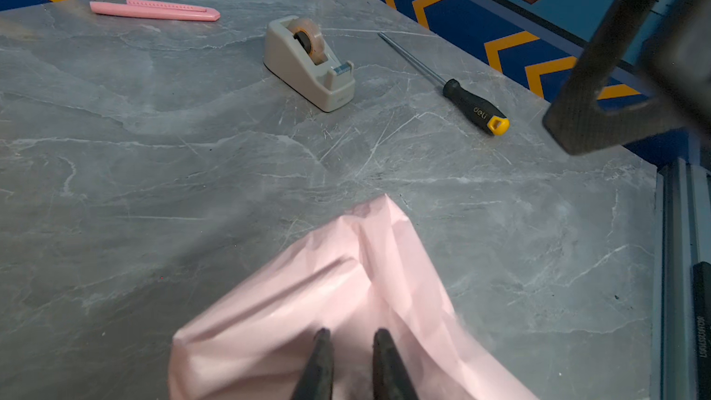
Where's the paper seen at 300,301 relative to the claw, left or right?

left

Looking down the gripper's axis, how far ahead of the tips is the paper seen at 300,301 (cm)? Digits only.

0.9

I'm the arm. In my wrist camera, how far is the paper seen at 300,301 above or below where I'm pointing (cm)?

up by 0.9

